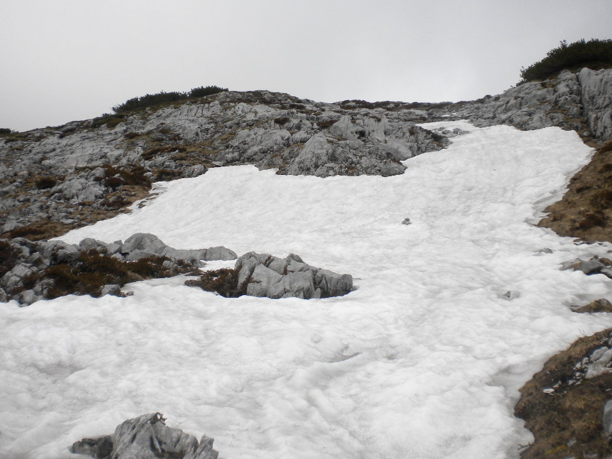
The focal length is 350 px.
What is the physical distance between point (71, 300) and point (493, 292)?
14.2 m

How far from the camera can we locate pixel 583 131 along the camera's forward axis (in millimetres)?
29618

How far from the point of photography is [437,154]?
31.9 meters

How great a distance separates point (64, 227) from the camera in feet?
85.7

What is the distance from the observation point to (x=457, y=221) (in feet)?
66.9

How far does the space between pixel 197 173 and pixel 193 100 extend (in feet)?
112

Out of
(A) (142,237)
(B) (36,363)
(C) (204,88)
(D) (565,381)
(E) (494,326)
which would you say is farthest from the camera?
(C) (204,88)

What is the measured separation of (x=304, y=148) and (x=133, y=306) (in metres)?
24.7

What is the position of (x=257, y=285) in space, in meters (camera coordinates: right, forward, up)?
(-1.88, 13.34, -2.15)

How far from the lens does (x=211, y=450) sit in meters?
5.41

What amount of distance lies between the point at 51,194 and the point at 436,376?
3637cm

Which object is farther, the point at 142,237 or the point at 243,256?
the point at 142,237

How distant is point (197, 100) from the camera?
62.1 metres

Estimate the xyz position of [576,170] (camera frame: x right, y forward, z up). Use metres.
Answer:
(17.93, 23.33, 3.95)

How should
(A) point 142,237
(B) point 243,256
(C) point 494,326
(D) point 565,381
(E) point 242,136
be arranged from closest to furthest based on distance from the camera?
(D) point 565,381 → (C) point 494,326 → (B) point 243,256 → (A) point 142,237 → (E) point 242,136

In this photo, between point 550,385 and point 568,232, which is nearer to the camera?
point 550,385

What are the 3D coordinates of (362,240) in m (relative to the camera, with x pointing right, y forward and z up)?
(3.15, 19.46, -0.63)

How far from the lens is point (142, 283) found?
1360cm

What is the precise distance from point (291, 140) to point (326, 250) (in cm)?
2260

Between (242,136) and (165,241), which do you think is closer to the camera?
(165,241)

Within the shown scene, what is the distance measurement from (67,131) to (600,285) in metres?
67.5

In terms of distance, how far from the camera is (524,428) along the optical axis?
639 cm

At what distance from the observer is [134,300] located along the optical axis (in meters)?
11.6
